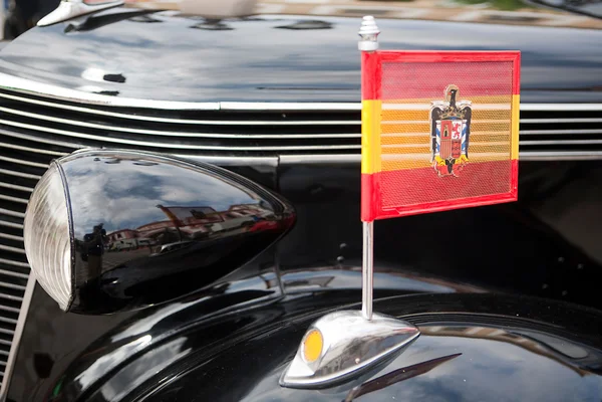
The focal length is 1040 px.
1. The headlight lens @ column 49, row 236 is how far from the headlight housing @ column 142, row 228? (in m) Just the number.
0.13
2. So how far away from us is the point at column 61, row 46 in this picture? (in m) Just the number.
1.70
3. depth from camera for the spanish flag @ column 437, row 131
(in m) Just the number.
1.39
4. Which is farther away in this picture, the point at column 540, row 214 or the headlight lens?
point at column 540, row 214
